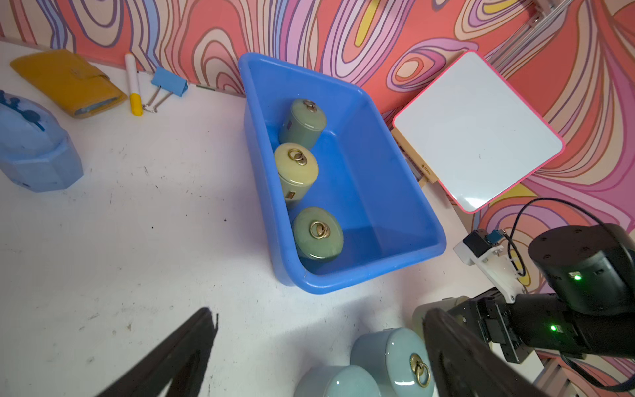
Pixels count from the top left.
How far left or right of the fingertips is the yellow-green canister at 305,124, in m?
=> 0.026 m to the left.
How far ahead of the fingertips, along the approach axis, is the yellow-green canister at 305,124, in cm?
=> 37.6 cm.
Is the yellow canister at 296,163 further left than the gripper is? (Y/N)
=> Y.
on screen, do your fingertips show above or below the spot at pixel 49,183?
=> Below.
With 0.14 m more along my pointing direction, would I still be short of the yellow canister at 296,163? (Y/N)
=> Y.
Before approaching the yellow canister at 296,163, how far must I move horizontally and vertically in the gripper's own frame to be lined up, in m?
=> 0.035 m to the left, 0.027 m down.
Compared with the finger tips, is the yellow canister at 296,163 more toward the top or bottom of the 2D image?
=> Top.
